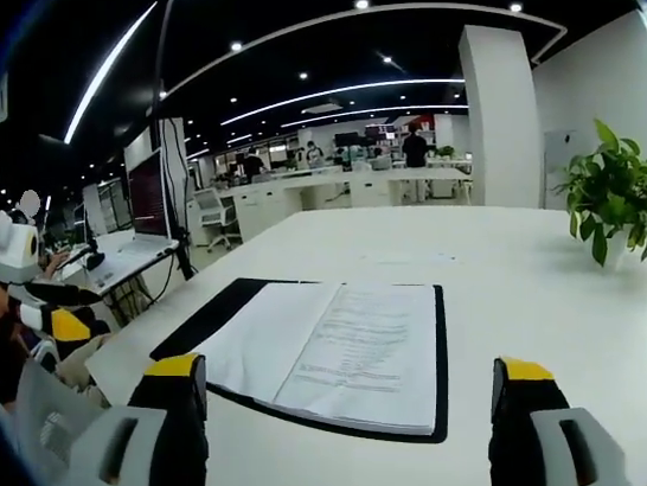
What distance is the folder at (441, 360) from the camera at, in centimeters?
27.3 centimeters

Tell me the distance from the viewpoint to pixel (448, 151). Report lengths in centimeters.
481.3 centimeters

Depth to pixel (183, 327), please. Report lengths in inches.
17.2 inches

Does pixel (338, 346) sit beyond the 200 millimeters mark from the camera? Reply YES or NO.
YES

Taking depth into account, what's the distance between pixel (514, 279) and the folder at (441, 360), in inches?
11.3 inches

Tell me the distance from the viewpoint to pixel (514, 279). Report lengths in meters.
0.404 meters

